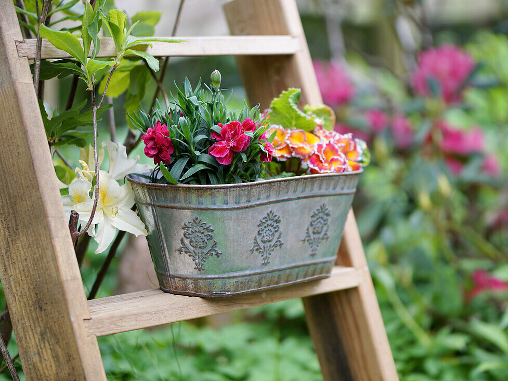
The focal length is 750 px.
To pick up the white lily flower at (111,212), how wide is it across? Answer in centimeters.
About 8.8 cm.

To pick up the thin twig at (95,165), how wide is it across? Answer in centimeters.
About 0.5 cm.

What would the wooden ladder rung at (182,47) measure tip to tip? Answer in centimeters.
That's around 35.2 cm.

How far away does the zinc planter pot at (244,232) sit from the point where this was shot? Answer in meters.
The camera is 0.857 m from the zinc planter pot at (244,232).

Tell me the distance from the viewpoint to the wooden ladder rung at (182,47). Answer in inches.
Looks like 36.0 in.

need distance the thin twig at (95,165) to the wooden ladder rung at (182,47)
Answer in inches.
Close to 7.5 in.

